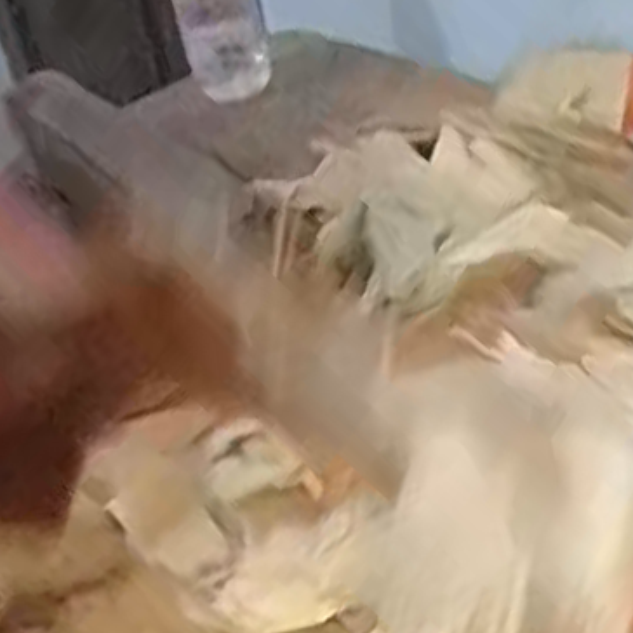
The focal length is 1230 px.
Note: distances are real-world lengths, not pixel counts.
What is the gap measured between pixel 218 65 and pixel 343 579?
0.61 meters

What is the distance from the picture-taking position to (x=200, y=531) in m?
0.63

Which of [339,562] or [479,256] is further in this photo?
[479,256]

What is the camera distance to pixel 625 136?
2.732 feet

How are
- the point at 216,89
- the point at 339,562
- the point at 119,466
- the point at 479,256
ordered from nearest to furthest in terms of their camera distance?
the point at 339,562
the point at 119,466
the point at 479,256
the point at 216,89

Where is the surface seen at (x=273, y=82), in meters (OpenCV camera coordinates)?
(-0.038, -0.212, 1.131)

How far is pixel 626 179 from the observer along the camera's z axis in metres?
0.72

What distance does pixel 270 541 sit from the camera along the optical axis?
60.9cm

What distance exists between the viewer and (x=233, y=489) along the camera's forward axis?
2.107 feet

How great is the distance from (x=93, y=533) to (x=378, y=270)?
8.69 inches

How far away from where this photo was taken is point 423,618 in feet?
1.79

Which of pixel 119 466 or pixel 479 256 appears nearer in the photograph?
pixel 119 466

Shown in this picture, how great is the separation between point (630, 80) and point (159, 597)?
18.69 inches

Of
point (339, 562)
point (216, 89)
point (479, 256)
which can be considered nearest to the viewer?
point (339, 562)

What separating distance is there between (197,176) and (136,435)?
19.9 centimetres

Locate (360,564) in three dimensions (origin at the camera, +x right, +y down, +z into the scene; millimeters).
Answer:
(21, 117, 579)

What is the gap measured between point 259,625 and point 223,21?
2.100 ft

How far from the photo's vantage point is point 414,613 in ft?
1.80

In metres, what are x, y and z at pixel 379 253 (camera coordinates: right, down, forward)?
(0.037, -0.037, 0.725)

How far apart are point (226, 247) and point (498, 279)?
176 mm

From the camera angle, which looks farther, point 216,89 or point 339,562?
point 216,89

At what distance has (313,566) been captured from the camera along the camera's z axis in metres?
0.59

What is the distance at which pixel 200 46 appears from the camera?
1075 mm
